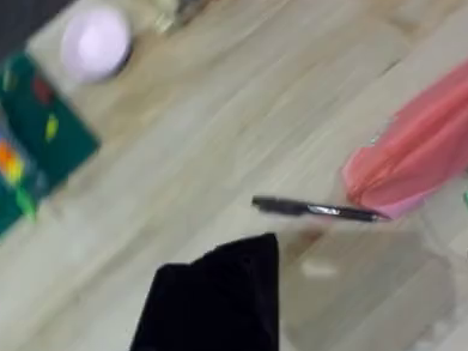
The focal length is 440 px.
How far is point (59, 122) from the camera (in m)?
0.51
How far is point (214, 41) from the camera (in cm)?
50.4
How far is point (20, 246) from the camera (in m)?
0.50
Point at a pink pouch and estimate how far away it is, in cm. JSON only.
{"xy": [450, 125], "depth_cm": 38.1}
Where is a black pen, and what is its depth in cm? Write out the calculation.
Location: (287, 207)
Opposite edges: (252, 202), (388, 221)
Size in pixels = √((388 − 252)² + (221 − 202)²) = 137 px
Physical size ≈ 14.5 cm
Depth = focal length × physical size ÷ size in pixels = 440 × 14.5 ÷ 137 = 46.6 cm
